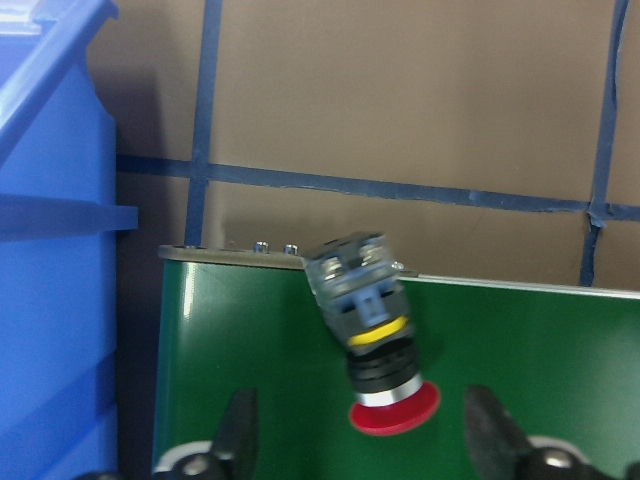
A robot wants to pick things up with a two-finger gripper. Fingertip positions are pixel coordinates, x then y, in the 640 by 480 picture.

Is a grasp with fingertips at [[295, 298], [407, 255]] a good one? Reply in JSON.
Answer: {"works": true}

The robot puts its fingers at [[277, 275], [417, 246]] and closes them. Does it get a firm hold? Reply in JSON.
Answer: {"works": true}

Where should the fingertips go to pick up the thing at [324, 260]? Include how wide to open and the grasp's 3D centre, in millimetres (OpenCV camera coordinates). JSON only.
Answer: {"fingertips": [[304, 338], [431, 296]], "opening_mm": 60, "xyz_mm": [20, 35, 208]}

